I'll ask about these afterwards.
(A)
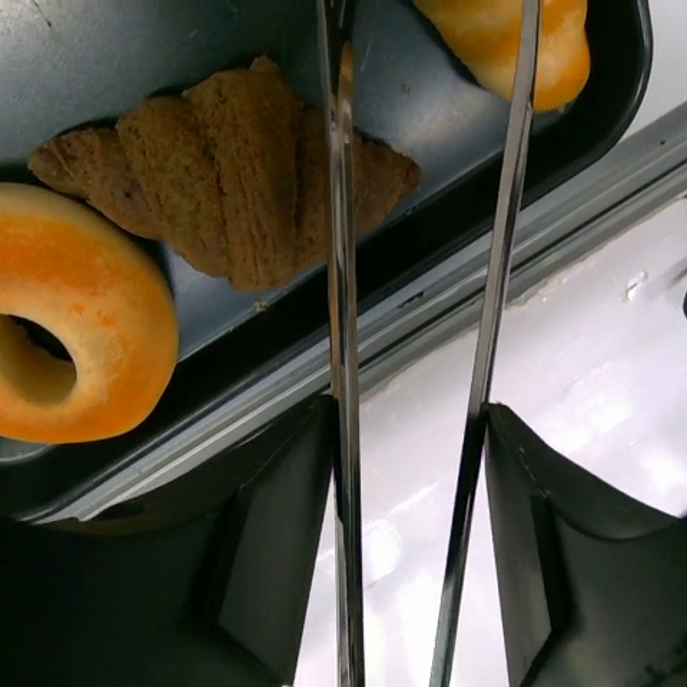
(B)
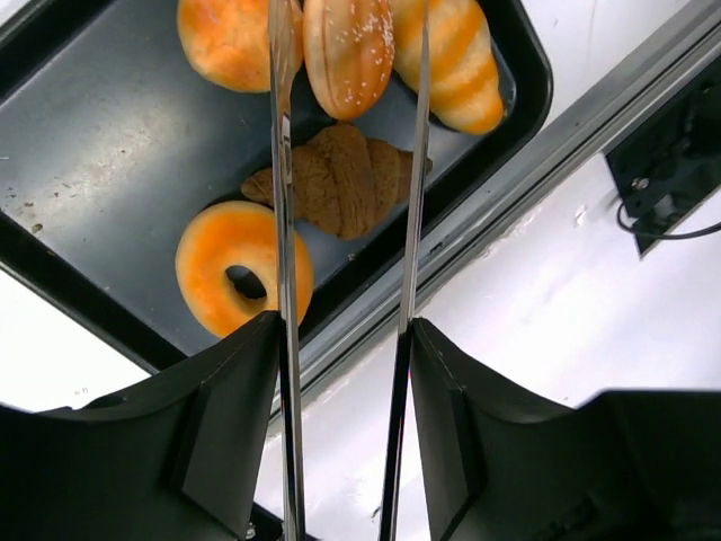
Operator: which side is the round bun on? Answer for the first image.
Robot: left
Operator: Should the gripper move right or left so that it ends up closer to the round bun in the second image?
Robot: left
